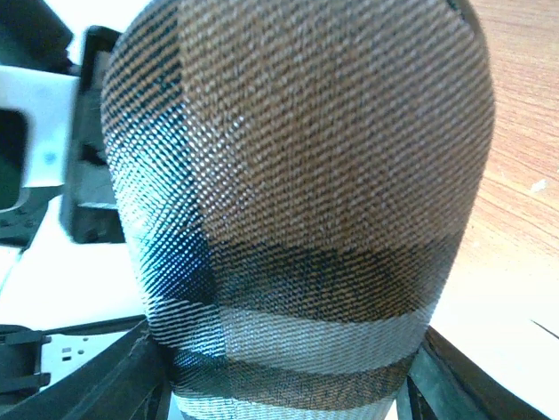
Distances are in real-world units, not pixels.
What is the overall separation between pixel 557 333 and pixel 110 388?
322 millimetres

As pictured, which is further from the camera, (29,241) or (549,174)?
(549,174)

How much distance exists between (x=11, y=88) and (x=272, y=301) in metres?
0.136

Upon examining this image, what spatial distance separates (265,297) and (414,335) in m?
0.033

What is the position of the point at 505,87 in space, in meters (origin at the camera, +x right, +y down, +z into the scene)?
(0.191, -0.103, 0.290)

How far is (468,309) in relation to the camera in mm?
321

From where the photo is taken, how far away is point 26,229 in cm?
23.6

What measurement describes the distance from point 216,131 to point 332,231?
0.080ft

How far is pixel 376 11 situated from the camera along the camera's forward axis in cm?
4.7

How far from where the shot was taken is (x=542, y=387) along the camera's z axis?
27.1 cm

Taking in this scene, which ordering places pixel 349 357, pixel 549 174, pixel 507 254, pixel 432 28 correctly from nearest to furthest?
pixel 432 28, pixel 349 357, pixel 549 174, pixel 507 254

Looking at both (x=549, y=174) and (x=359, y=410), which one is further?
(x=549, y=174)

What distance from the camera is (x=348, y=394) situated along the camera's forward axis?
0.076 metres

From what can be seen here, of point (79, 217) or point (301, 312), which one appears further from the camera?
point (79, 217)

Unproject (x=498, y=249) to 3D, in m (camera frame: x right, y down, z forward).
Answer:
(0.189, 0.034, 0.298)

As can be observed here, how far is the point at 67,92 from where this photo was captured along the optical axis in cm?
14.4

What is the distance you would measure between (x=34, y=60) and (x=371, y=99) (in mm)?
195

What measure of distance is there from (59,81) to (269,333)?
5.50 inches

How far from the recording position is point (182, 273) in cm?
6.4

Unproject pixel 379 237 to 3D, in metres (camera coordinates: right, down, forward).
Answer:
(0.017, 0.005, 0.058)

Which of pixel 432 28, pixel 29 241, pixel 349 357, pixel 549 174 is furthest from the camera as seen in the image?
pixel 549 174

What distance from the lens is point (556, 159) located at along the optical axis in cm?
26.0

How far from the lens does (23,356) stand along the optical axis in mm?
362
